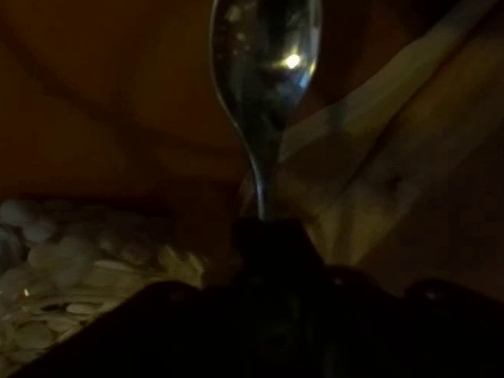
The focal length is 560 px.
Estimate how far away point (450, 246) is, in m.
0.255
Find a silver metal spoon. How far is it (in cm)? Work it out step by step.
Pixel: (266, 34)
Edges: (213, 80), (311, 80)
Apparent size = 311 - 213 = 98 px
Actual size ~ 2.8 cm
Distance = focal length * actual size / apparent size = 560 * 2.8 / 98 = 16.0 cm
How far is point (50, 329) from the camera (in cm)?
24.2
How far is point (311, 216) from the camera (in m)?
0.305
